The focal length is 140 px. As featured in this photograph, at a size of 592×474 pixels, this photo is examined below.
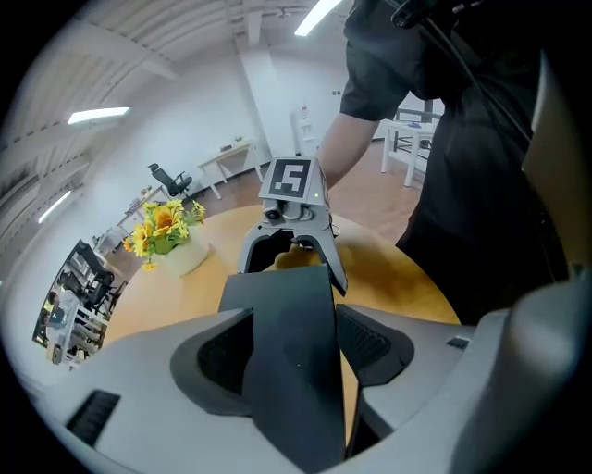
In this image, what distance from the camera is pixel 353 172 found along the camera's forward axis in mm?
2050

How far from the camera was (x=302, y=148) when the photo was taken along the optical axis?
9.135ft

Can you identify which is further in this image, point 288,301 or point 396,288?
point 396,288

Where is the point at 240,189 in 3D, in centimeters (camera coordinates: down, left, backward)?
(-90.7, 110.8, -259.1)

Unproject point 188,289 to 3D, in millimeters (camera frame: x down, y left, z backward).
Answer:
(134, 264, -281)

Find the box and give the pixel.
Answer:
(291, 352)

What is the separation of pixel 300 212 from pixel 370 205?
1584mm

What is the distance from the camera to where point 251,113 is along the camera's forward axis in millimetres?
2366

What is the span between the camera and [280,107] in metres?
2.29

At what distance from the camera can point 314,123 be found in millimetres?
2642

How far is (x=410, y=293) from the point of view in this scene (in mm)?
180

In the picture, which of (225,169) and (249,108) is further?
(225,169)

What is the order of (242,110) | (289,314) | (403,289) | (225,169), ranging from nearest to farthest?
(289,314) → (403,289) → (242,110) → (225,169)

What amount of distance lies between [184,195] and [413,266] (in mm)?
4114

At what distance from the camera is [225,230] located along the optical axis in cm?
40.0

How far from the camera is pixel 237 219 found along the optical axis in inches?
16.64

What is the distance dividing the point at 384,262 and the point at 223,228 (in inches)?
17.20

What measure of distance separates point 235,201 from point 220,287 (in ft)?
7.59
